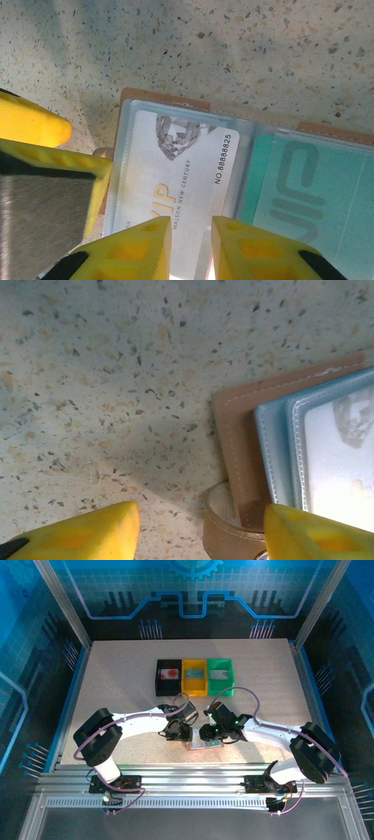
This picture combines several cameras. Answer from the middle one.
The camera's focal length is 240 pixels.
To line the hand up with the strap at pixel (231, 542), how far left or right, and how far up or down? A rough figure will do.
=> right by 12 mm / down by 6 mm
